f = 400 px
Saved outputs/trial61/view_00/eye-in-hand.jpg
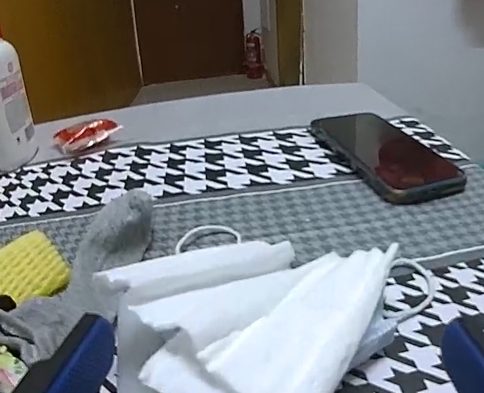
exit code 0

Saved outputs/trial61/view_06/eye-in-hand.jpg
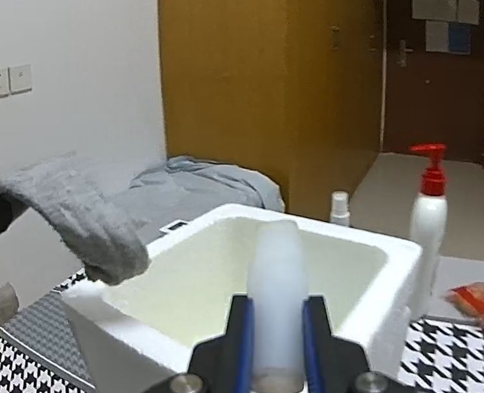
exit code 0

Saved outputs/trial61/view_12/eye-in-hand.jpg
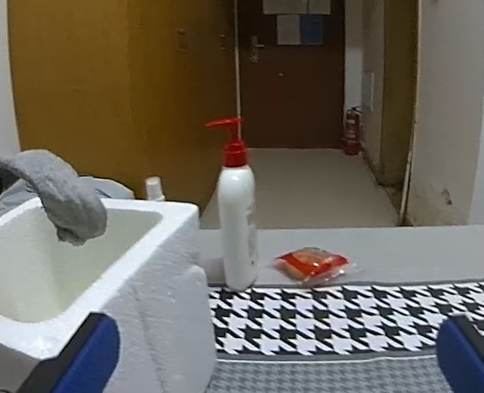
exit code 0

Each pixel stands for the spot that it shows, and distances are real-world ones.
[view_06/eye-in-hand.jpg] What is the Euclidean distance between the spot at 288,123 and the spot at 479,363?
126.9 centimeters.
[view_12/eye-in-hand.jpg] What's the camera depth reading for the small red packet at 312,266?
47.7 centimeters.
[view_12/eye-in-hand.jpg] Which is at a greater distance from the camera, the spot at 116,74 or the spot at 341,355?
The spot at 116,74.
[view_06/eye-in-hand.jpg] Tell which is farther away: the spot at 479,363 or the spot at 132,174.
The spot at 132,174.
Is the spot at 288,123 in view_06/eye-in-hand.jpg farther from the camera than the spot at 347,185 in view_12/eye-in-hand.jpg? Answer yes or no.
No.
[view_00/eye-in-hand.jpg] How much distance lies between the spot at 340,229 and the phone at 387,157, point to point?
9.9 centimeters.
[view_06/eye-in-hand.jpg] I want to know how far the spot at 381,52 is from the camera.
346.9 centimeters.
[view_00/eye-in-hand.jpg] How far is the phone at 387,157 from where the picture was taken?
31.8 centimeters.
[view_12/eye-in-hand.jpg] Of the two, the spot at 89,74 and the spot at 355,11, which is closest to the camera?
The spot at 89,74.
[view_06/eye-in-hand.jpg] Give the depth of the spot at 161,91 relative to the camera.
171.2 centimeters.
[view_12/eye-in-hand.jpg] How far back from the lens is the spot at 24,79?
148.0 centimeters.
